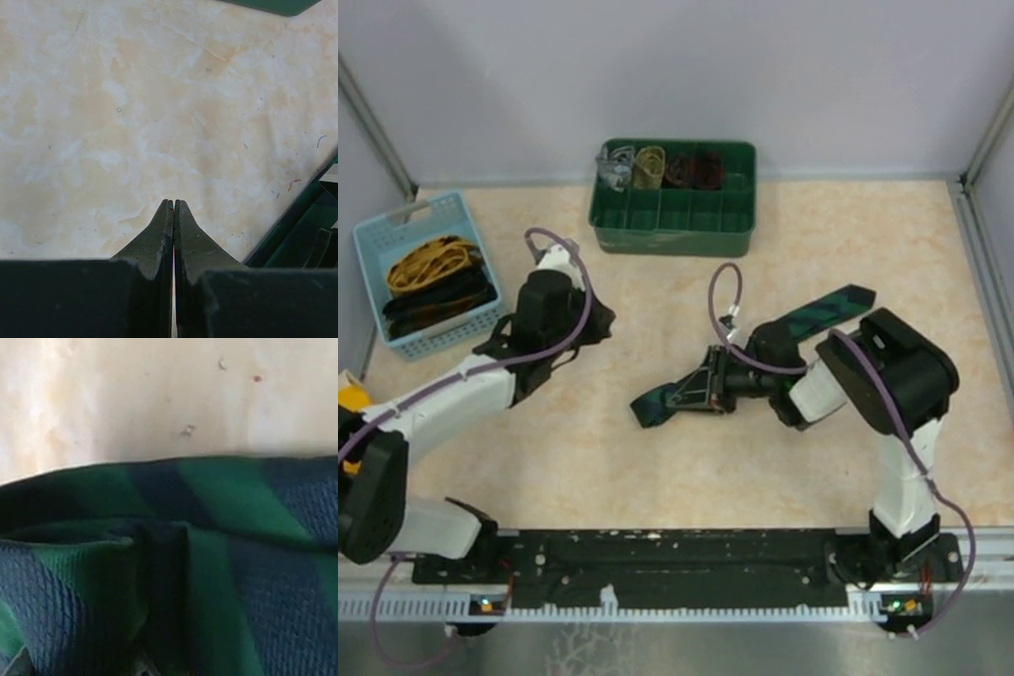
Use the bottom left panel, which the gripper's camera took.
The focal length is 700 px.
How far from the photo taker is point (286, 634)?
0.11m

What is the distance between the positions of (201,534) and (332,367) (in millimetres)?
39

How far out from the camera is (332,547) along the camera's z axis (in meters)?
0.10

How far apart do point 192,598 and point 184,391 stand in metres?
0.04

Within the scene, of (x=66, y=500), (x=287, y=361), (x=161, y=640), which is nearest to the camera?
(x=287, y=361)

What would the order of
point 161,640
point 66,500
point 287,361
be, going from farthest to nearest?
point 66,500 → point 161,640 → point 287,361

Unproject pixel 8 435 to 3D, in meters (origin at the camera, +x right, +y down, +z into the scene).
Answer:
(-0.071, -0.032, 0.305)

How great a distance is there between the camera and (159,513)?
0.14 m

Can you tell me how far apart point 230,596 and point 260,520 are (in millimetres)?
15

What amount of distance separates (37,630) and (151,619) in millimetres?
23

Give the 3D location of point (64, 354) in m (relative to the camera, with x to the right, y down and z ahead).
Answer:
(-0.033, -0.047, 0.218)

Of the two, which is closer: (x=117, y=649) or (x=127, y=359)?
(x=117, y=649)

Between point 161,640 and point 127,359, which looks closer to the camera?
point 161,640

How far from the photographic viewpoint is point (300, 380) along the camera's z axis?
0.372ft

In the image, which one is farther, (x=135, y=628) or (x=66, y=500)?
(x=66, y=500)

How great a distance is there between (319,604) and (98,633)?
0.04m

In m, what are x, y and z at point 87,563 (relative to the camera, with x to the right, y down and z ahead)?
(-0.014, 0.010, 0.120)

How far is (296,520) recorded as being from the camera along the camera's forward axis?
0.11 meters

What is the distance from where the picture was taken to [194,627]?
136 millimetres

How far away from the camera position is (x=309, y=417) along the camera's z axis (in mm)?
112

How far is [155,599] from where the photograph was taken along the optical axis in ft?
0.44

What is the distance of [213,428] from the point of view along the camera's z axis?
140 mm
